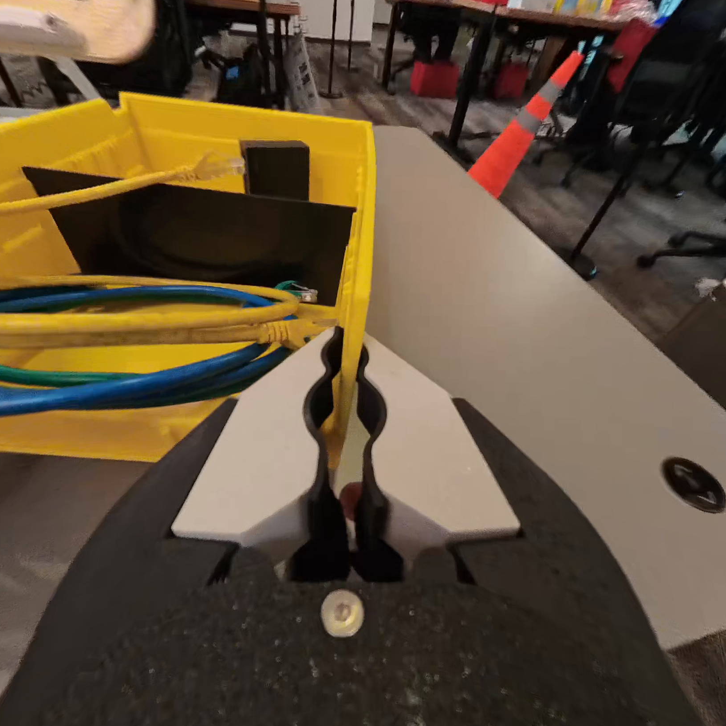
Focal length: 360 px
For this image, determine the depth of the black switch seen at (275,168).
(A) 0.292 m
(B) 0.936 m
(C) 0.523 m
A

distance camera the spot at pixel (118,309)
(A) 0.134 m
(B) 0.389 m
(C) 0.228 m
C

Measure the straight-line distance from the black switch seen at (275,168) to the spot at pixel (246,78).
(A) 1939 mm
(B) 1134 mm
A

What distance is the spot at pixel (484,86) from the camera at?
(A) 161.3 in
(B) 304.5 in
A

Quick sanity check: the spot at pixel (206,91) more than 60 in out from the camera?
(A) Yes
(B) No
A

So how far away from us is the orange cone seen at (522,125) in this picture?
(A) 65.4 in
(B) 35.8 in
A

